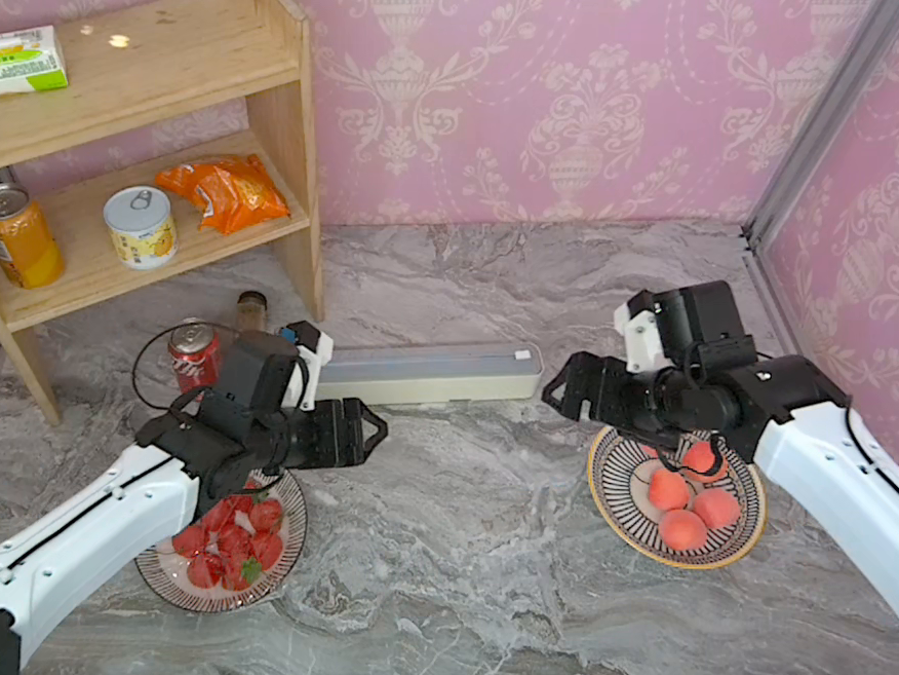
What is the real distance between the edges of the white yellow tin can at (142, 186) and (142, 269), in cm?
9.7
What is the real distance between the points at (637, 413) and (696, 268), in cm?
56.4
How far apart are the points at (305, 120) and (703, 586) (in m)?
0.69
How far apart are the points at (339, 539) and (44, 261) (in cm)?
46.7
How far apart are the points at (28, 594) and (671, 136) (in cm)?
103.1
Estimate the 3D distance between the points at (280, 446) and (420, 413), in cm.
35.4
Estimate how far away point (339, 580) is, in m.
0.88
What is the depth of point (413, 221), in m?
1.26
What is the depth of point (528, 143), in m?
1.14
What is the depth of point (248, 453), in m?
0.64
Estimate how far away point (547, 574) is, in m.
0.88
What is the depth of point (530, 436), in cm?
99.7
